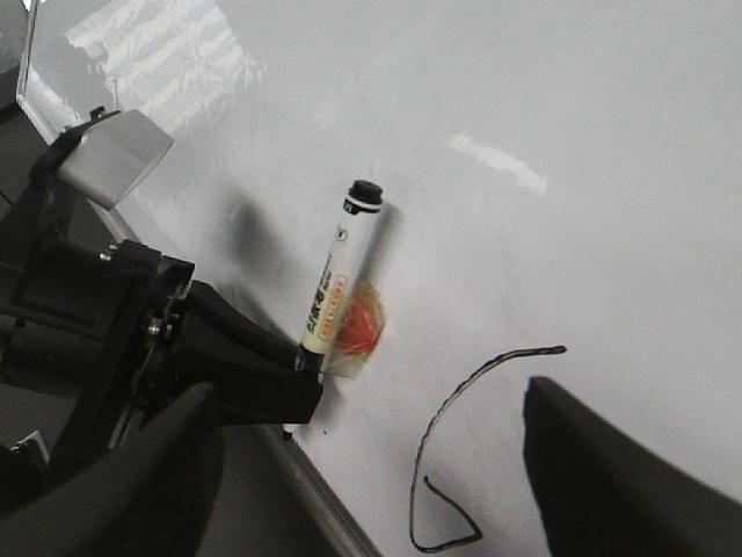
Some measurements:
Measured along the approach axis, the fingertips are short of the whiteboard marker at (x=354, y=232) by 126 mm.
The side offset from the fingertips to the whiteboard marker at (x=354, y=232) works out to 8 mm left.
